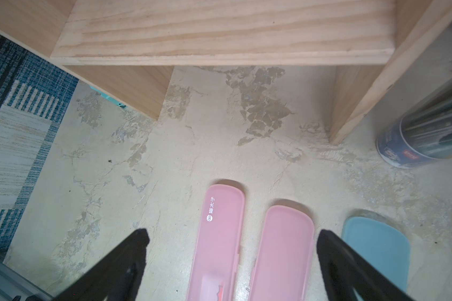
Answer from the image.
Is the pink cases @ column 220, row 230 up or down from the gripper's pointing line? Down
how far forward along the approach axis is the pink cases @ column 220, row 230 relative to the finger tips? 14.8 cm
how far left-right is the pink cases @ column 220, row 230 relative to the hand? Left by 2.2 cm
